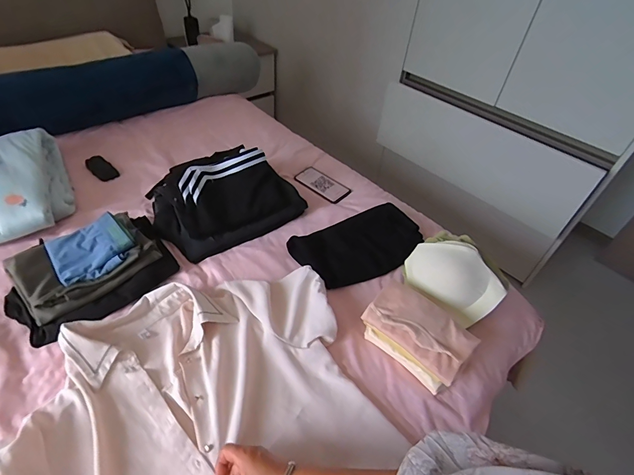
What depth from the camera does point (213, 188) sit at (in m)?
0.831

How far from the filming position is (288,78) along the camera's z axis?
2.090m

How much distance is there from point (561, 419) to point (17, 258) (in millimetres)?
1917

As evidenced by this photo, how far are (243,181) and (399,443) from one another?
0.633 meters

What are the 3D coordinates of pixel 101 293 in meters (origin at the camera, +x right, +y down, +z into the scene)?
(-0.414, 0.109, 0.685)

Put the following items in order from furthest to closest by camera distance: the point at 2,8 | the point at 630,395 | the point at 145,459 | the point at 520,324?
the point at 630,395 → the point at 2,8 → the point at 520,324 → the point at 145,459

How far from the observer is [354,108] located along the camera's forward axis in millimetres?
1788

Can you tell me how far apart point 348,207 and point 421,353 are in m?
0.461

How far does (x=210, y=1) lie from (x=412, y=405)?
2.198 meters

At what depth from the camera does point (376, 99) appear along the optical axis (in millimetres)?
1637

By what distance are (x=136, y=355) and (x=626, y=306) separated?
5.925 ft

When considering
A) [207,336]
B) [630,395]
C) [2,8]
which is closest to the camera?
[207,336]

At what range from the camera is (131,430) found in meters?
0.535

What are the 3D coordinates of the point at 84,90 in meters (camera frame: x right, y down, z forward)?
(-0.742, -0.468, 1.136)

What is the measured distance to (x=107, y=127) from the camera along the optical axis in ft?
3.910

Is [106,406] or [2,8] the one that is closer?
[106,406]

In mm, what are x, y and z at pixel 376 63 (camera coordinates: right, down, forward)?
(268, -792, 1618)

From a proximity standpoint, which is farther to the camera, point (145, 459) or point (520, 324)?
point (520, 324)

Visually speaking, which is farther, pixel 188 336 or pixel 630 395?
pixel 630 395

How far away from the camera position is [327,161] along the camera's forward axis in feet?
3.646

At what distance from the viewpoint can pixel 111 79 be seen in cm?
116.4

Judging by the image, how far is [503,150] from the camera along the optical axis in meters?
1.188

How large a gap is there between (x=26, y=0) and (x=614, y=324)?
2.673 meters
